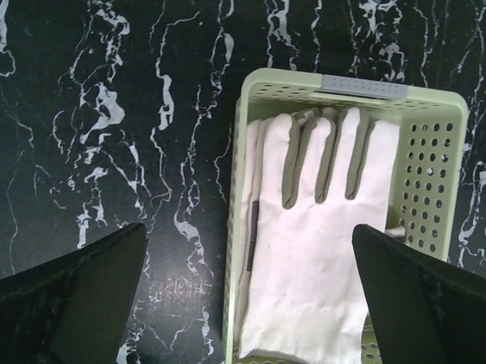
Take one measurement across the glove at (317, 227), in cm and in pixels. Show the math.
True size ≈ 24.0 cm
Edges: (299, 360), (333, 122)
Apparent size = √((333 − 299)² + (360 − 122)²) = 240 px
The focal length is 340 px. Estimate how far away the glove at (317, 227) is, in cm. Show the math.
Depth = focal length × true size ÷ apparent size = 340 × 24.0 ÷ 240 = 34.0 cm
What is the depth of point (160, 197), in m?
0.340
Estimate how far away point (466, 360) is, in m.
0.071
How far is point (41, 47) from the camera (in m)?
0.300
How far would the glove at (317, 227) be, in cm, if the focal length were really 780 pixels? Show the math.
Depth = focal length × true size ÷ apparent size = 780 × 24.0 ÷ 240 = 78.0 cm
